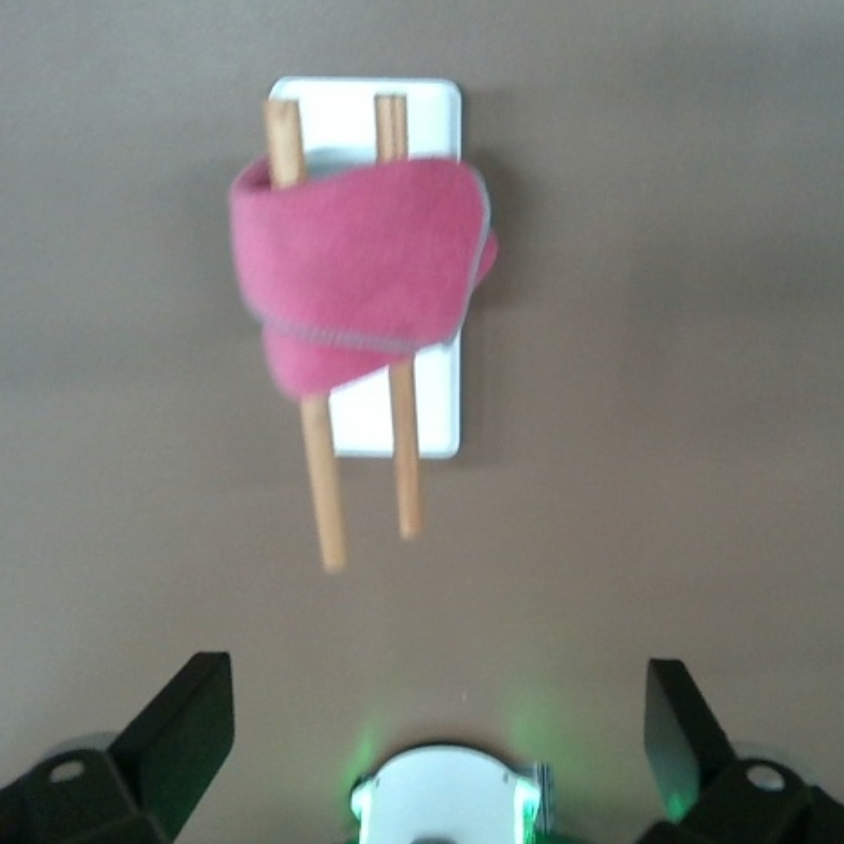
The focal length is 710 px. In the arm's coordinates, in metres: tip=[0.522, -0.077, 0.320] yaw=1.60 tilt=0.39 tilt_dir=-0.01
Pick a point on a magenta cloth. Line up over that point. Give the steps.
Magenta cloth: pixel (360, 262)
Spot straight below the gripper: (473, 297)
Offset right in the picture ≈ -0.045 m
Offset up in the picture ≈ 0.056 m
Picture right, in the arm's axes = (cos(yaw), sin(yaw)) = (cos(1.60), sin(1.60)) = (-0.029, 1.000)
Picture up, in the arm's axes = (-sin(yaw), cos(yaw)) = (-1.000, -0.029)
Move = offset right × picture right + offset up × picture up = -0.045 × (-0.029, 1.000) + 0.056 × (-1.000, -0.029) = (-0.055, -0.047) m
Goal = tip + move = (0.522, -0.077) + (-0.055, -0.047) = (0.467, -0.124) m
Length of the move = √((-0.055)² + (-0.047)²) = 0.072 m
Lined up to begin with (within 0.02 m)? 0.072 ≥ 0.02, so no
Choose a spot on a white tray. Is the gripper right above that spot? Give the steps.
White tray: pixel (336, 102)
Spot straight below the gripper: (473, 297)
Offset right in the picture ≈ -0.073 m
Offset up in the picture ≈ 0.117 m
Picture right, in the arm's axes = (cos(yaw), sin(yaw)) = (cos(1.60), sin(1.60)) = (-0.029, 1.000)
Picture up, in the arm's axes = (-sin(yaw), cos(yaw)) = (-1.000, -0.029)
Move = offset right × picture right + offset up × picture up = -0.073 × (-0.029, 1.000) + 0.117 × (-1.000, -0.029) = (-0.115, -0.076) m
Goal = tip + move = (0.522, -0.077) + (-0.115, -0.076) = (0.407, -0.153) m
Length of the move = √((-0.115)² + (-0.076)²) = 0.138 m
Lined up (within 0.02 m)? 0.138 ≥ 0.02, so no
